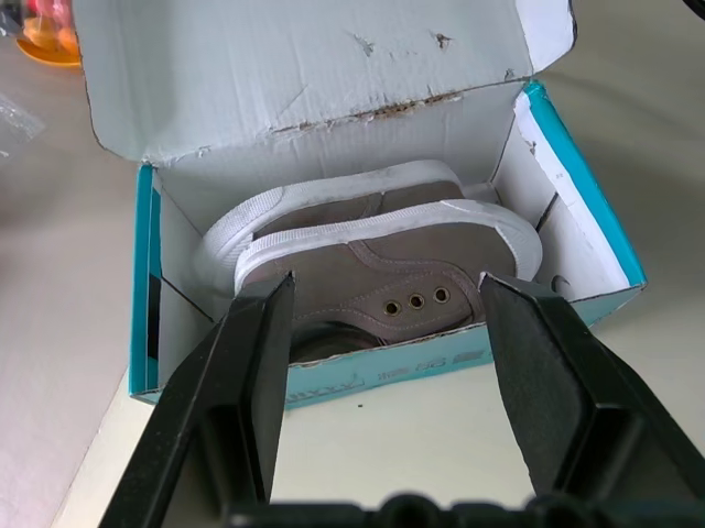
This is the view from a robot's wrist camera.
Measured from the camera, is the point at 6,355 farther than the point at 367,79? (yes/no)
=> Yes.
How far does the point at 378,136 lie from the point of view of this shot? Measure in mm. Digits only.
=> 244
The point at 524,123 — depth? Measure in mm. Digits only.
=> 228
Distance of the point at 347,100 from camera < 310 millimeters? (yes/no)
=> Yes.
